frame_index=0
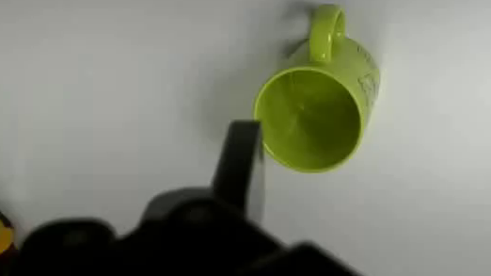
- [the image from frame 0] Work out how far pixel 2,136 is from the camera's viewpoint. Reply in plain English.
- That's 0.737 m.
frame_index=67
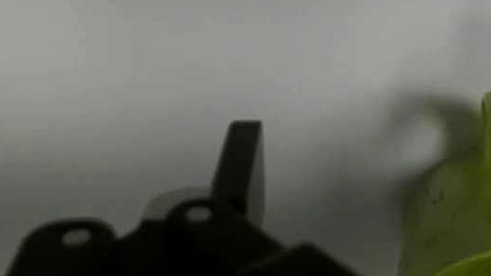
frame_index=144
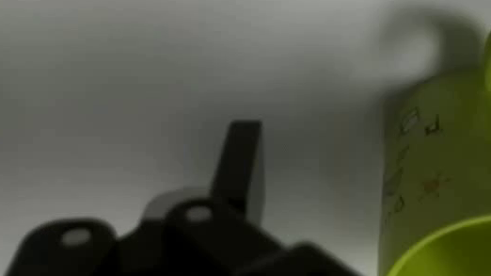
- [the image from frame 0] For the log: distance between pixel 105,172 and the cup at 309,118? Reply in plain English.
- About 0.230 m apart.
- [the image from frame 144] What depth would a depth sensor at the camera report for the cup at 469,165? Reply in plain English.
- Maybe 0.224 m.
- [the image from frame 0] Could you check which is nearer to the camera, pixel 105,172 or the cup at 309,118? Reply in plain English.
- The cup at 309,118 is nearer the lens.
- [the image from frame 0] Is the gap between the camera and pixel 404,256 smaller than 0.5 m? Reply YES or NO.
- NO
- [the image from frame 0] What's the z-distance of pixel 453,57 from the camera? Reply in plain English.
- Pixel 453,57 sits about 0.559 m away.
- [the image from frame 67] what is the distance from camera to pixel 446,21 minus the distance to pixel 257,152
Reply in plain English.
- Pixel 446,21 sits 0.140 m further back.
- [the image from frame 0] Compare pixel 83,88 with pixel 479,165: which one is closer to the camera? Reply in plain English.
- Pretty sure it's pixel 479,165.
